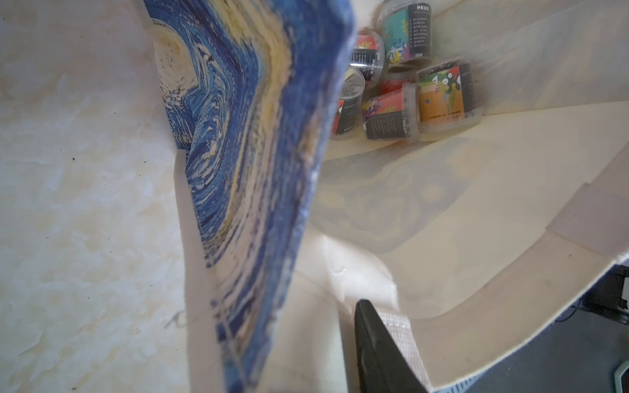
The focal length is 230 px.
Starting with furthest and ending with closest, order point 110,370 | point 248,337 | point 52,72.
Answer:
point 110,370 > point 52,72 > point 248,337

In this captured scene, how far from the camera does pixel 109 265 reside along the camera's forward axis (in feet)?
0.848

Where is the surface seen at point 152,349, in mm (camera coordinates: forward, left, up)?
(278, 189, -167)

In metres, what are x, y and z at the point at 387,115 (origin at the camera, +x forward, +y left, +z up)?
(0.287, -0.092, 0.096)

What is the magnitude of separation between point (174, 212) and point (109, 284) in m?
0.097

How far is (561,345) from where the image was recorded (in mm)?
540

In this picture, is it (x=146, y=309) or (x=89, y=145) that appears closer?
(x=89, y=145)

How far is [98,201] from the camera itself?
9.92 inches

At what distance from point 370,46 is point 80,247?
0.392 metres

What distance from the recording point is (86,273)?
252 mm

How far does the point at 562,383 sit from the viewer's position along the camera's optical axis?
0.546 meters

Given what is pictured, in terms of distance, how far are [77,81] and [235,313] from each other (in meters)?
0.316

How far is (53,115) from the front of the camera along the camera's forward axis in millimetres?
235

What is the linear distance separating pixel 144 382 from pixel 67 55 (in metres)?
0.349

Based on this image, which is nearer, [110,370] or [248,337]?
[248,337]

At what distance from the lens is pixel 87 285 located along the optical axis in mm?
253

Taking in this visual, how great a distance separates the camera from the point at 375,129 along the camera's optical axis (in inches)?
11.86

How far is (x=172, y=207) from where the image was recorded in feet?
0.903

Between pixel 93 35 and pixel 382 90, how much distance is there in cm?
33.9

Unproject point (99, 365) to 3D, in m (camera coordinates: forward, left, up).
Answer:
(0.262, 0.237, -0.173)

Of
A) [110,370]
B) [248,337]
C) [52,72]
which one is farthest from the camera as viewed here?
[110,370]

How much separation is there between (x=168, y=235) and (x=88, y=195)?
87mm
